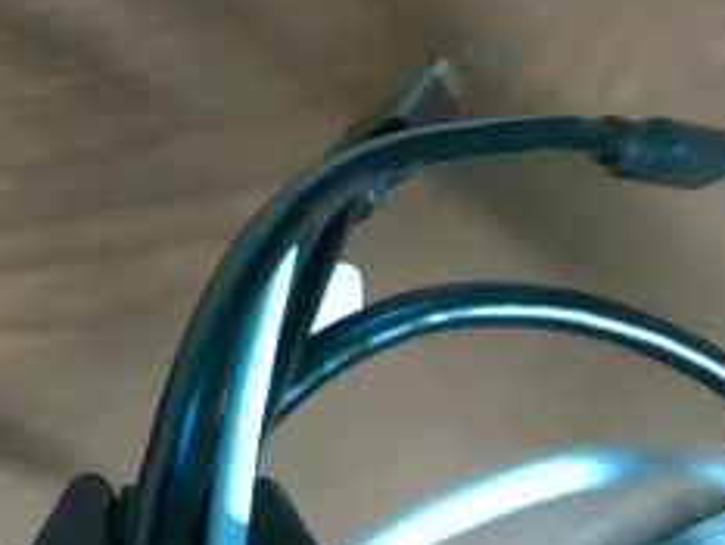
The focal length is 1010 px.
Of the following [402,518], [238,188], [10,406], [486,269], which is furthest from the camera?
[486,269]

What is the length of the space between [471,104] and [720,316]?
205 mm

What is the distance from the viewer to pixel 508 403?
45.8 cm

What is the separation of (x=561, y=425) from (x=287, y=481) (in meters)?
0.159

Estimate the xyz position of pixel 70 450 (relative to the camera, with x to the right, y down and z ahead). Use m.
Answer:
(-0.091, 0.055, 0.309)

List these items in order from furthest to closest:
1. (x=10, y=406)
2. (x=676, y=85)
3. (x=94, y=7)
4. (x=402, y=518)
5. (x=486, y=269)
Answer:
(x=676, y=85)
(x=486, y=269)
(x=402, y=518)
(x=94, y=7)
(x=10, y=406)

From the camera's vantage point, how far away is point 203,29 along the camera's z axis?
0.380 metres

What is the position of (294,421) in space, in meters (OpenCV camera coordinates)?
(-0.026, 0.053, 0.373)

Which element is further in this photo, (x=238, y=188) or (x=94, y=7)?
(x=238, y=188)

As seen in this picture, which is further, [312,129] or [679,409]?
[679,409]

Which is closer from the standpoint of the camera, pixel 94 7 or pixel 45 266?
pixel 45 266

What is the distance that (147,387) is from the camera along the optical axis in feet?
1.097

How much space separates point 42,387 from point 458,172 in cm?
22.8

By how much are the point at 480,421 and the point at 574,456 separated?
0.061 metres

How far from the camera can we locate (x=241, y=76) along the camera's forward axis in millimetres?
389

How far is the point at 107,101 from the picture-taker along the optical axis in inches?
13.51

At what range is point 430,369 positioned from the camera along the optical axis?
0.429m

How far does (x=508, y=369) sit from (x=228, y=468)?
1.278 ft

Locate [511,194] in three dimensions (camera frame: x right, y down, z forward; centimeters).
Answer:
(6.7, -3.7, 49.0)

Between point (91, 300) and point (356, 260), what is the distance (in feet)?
0.402

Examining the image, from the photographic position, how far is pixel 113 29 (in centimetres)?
35.0

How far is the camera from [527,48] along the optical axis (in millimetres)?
525

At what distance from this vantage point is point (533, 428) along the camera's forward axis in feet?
1.528
